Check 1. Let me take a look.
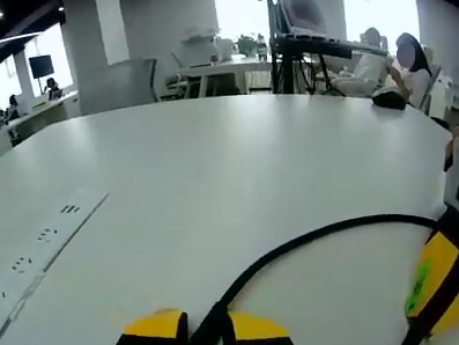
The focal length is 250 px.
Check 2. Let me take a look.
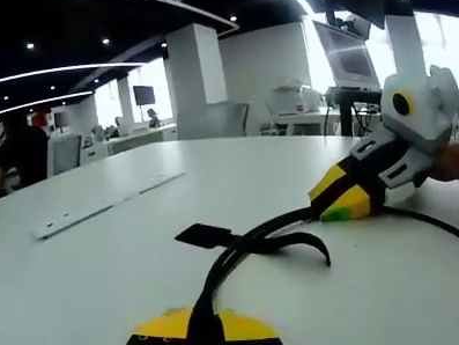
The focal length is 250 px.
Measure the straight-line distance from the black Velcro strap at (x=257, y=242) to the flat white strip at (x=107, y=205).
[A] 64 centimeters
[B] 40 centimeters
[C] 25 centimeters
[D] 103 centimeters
[C] 25 centimeters
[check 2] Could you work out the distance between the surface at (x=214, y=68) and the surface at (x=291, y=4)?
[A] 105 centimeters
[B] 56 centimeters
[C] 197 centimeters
[C] 197 centimeters
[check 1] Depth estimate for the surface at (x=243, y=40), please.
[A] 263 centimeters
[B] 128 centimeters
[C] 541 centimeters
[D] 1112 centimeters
[A] 263 centimeters
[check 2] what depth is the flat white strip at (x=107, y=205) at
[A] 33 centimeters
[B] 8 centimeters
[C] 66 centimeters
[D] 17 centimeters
[A] 33 centimeters
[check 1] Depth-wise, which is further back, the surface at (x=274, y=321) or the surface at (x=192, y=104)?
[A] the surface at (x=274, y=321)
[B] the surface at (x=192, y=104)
[B] the surface at (x=192, y=104)
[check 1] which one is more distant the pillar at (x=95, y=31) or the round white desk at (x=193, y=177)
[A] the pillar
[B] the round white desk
[A] the pillar
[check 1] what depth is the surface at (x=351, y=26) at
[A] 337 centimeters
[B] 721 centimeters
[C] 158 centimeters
[A] 337 centimeters
